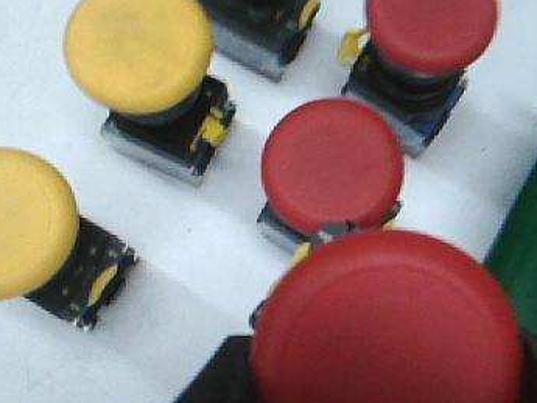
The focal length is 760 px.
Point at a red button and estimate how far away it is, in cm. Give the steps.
Position in the image: (388, 367)
Edges: (259, 398), (521, 346)
Apparent size = √((521 − 259)² + (398 − 346)²) = 267 px
True size ≈ 3.9 cm
Depth = focal length × true size / apparent size = 760 × 3.9 / 267 = 11.1 cm
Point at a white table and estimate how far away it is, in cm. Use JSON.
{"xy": [8, 388], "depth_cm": 25.3}
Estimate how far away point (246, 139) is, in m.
0.279
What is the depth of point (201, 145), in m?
0.247
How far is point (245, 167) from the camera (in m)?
0.277
